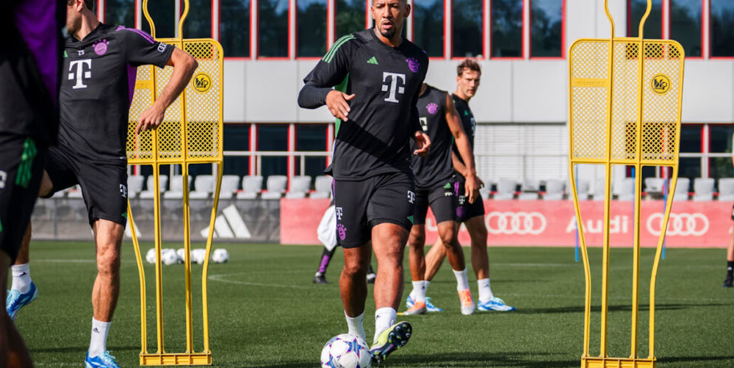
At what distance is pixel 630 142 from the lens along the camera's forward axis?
12466 mm

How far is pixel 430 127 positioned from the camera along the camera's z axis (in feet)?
62.3

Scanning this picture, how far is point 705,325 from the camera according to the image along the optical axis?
17274mm

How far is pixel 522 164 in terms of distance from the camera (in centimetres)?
6243

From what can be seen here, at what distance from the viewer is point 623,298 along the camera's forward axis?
22.9 meters

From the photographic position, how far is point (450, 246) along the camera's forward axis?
19279 millimetres

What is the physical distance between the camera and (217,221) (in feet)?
159

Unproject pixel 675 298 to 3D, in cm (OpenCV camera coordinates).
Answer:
(359, 133, 2266)

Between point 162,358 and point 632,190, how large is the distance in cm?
4178

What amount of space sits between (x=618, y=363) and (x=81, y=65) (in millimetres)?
3834

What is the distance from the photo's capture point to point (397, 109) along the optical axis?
1203 cm

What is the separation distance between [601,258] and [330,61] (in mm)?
26402

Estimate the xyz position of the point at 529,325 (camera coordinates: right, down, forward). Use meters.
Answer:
(1.45, 1.26, 17.43)

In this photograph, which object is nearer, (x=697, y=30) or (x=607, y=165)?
(x=607, y=165)

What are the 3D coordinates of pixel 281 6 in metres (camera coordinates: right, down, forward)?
(-2.83, -5.89, 64.76)

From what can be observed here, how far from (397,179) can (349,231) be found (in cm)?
44

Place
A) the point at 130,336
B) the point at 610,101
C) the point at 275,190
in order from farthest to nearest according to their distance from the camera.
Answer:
1. the point at 275,190
2. the point at 130,336
3. the point at 610,101

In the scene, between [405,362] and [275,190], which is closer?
[405,362]

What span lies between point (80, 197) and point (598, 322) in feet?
111

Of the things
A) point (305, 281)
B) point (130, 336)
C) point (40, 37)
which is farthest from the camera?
point (305, 281)

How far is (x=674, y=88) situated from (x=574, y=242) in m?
34.3

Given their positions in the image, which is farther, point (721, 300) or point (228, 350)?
point (721, 300)

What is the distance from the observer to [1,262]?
647cm
